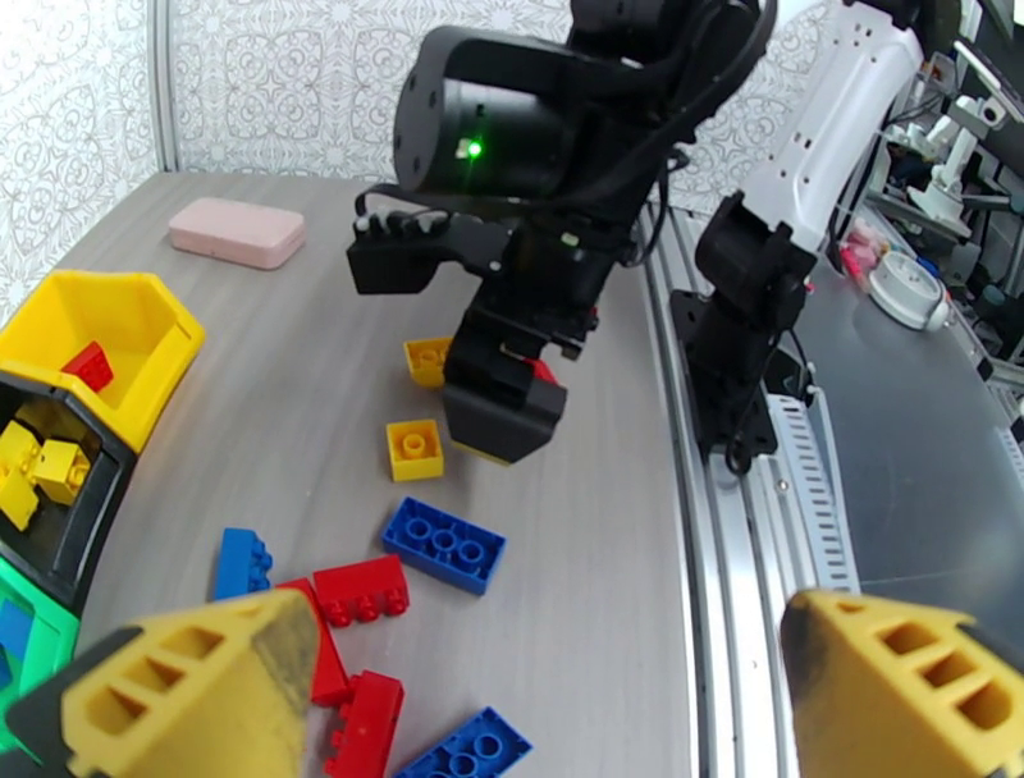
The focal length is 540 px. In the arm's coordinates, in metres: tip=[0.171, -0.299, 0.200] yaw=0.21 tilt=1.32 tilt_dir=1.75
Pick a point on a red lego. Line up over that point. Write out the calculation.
Red lego: at (364, 590)
Spot straight below the gripper: (490, 745)
Offset right in the image ≈ -0.069 m
Offset up in the image ≈ 0.072 m
Image right, in the arm's axes = (cos(yaw), sin(yaw)) = (cos(0.21), sin(0.21)) = (0.978, 0.208)
Image up, in the arm's axes = (-sin(yaw), cos(yaw)) = (-0.208, 0.978)
Move = offset right * image right + offset up * image up = -0.069 * (0.978, 0.208) + 0.072 * (-0.208, 0.978) = (-0.082, 0.056) m
Target = tip + move = (0.171, -0.299) + (-0.082, 0.056) = (0.089, -0.243) m
Distance to move = sqrt((-0.082)^2 + 0.056^2) = 0.099 m
Lined up to begin with (within 0.02 m)? 0.099 >= 0.02, so no
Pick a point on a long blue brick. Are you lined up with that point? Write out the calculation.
Long blue brick: at (243, 566)
Spot straight below the gripper: (490, 745)
Offset right in the image ≈ -0.137 m
Offset up in the image ≈ 0.072 m
Image right, in the arm's axes = (cos(yaw), sin(yaw)) = (cos(0.21), sin(0.21)) = (0.978, 0.208)
Image up, in the arm's axes = (-sin(yaw), cos(yaw)) = (-0.208, 0.978)
Move = offset right * image right + offset up * image up = -0.137 * (0.978, 0.208) + 0.072 * (-0.208, 0.978) = (-0.149, 0.042) m
Target = tip + move = (0.171, -0.299) + (-0.149, 0.042) = (0.022, -0.257) m
Distance to move = sqrt((-0.149)^2 + 0.042^2) = 0.155 m
Lined up (within 0.02 m)? 0.155 >= 0.02, so no
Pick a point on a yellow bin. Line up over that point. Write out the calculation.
Yellow bin: at (147, 333)
Spot straight below the gripper: (490, 745)
Offset right in the image ≈ -0.297 m
Offset up in the image ≈ 0.237 m
Image right, in the arm's axes = (cos(yaw), sin(yaw)) = (cos(0.21), sin(0.21)) = (0.978, 0.208)
Image up, in the arm's axes = (-sin(yaw), cos(yaw)) = (-0.208, 0.978)
Move = offset right * image right + offset up * image up = -0.297 * (0.978, 0.208) + 0.237 * (-0.208, 0.978) = (-0.340, 0.170) m
Target = tip + move = (0.171, -0.299) + (-0.340, 0.170) = (-0.169, -0.129) m
Distance to move = sqrt((-0.340)^2 + 0.170^2) = 0.380 m
Lined up to begin with (within 0.02 m)? 0.380 >= 0.02, so no
